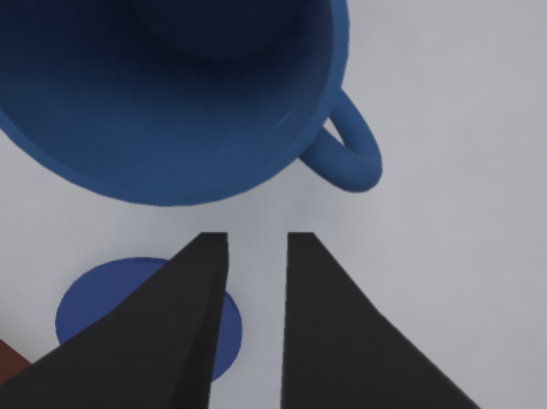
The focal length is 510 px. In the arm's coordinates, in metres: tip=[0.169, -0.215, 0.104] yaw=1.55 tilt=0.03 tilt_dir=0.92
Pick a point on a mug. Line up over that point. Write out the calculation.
Mug: pixel (155, 24)
Spot straight below the gripper: (266, 120)
Error right in the image ≈ -0.040 m
Error up in the image ≈ 0.041 m
Image right, in the arm's axes = (cos(yaw), sin(yaw)) = (cos(1.55), sin(1.55)) = (0.021, 1.000)
Image up, in the arm's axes = (-sin(yaw), cos(yaw)) = (-1.000, 0.021)
Move = error right · image right + error up · image up = -0.040 · (0.021, 1.000) + 0.041 · (-1.000, 0.021) = (-0.042, -0.039) m
Target = tip + move = (0.169, -0.215) + (-0.042, -0.039) = (0.127, -0.254) m
Distance to move = √((-0.042)² + (-0.039)²) = 0.057 m
Lined up to begin with (within 0.02 m)? 0.057 ≥ 0.02, so no
